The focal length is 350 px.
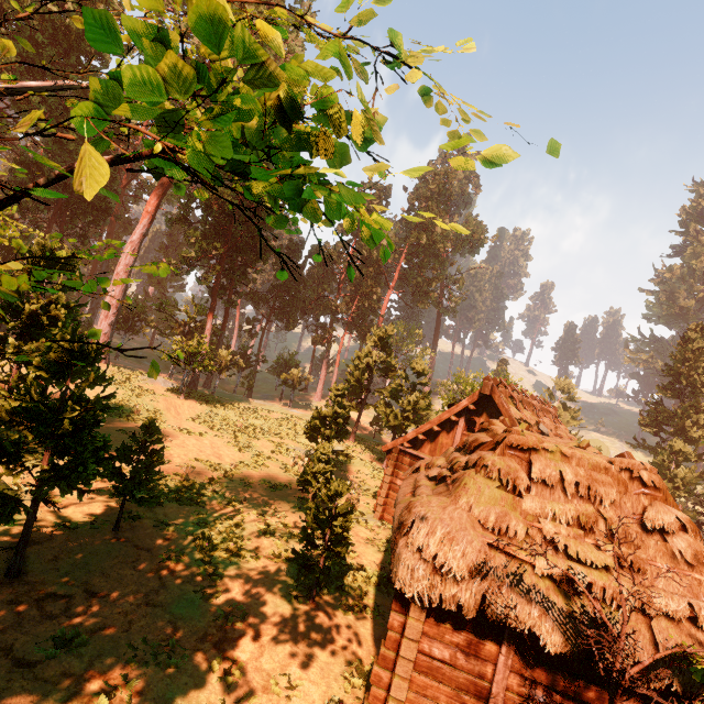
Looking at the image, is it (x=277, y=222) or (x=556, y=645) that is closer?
(x=277, y=222)

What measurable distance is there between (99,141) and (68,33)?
42490 mm

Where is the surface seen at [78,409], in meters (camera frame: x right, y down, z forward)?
(-6.64, 1.40, 8.55)

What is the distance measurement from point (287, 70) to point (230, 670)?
35.1 ft

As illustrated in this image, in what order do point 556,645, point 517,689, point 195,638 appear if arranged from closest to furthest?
point 556,645, point 517,689, point 195,638

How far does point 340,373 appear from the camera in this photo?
77562 mm

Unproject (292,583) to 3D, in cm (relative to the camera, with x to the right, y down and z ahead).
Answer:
(-189, 732, 1112)

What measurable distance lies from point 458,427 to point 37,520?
15748 mm

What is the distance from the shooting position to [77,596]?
8625mm

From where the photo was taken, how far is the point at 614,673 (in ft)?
16.4

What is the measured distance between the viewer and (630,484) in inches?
304

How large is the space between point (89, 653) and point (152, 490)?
25.9ft

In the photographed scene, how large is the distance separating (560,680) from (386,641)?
3.17 m

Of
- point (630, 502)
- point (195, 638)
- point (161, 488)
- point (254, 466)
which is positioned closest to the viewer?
point (630, 502)

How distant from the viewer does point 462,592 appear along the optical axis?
20.8 ft

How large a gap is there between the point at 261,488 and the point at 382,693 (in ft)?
40.9

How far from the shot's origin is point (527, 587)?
6.26 metres

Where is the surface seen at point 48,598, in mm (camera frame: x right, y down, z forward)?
(-7177, 5848, 8336)

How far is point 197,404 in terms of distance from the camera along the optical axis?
1169 inches

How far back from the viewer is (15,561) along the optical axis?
28.2 ft

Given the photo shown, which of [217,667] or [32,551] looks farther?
[32,551]

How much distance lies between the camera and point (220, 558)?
38.0 ft
